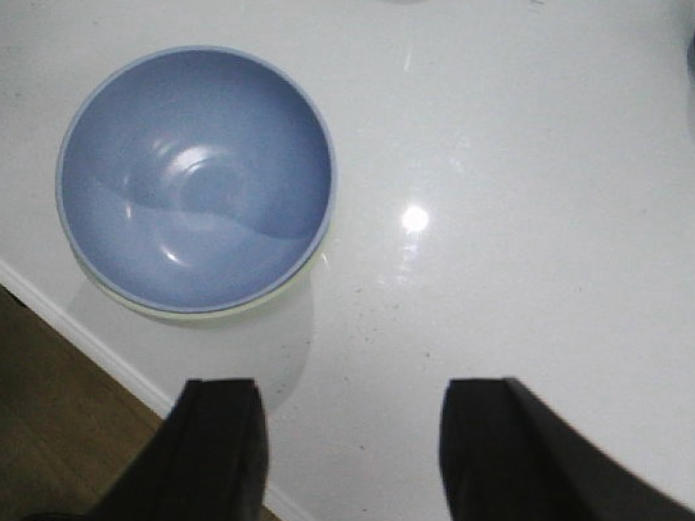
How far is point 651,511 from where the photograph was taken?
7.7 cm

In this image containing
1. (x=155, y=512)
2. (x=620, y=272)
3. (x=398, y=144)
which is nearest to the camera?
(x=155, y=512)

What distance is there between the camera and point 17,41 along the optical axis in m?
0.445

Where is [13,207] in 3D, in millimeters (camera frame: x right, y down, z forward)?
(-202, -32, 383)

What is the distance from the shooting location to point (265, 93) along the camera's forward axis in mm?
337

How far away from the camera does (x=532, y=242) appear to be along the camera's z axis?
1.271 ft

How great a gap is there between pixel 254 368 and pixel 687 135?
32.7 cm

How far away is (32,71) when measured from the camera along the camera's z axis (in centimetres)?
43.3

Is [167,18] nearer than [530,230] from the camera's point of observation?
No

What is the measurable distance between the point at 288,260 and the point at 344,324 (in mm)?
52

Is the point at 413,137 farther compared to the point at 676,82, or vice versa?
the point at 676,82

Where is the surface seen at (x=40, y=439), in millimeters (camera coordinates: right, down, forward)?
(-494, 288, 1024)

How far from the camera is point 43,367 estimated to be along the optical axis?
1.081m

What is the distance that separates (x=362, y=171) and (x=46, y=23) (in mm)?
256

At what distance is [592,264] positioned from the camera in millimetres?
382

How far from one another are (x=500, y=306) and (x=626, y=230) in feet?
0.325

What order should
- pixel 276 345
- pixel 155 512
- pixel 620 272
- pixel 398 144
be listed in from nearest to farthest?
pixel 155 512 < pixel 276 345 < pixel 620 272 < pixel 398 144

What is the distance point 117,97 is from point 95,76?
132mm

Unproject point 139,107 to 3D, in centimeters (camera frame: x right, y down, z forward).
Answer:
(-10.9, -8.0, 33.2)

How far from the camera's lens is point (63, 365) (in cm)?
108.4

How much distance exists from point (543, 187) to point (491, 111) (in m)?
0.068

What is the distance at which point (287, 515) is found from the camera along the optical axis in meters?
0.311
